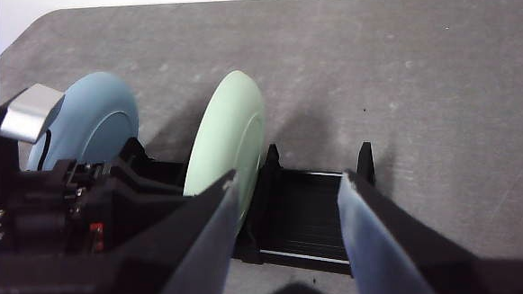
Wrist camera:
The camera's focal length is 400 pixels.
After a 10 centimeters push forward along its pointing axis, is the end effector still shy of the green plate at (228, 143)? Yes
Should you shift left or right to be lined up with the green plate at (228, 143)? The answer is left.
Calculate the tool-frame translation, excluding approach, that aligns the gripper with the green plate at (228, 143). Go 5.4 centimeters to the left and 8.9 centimeters down.
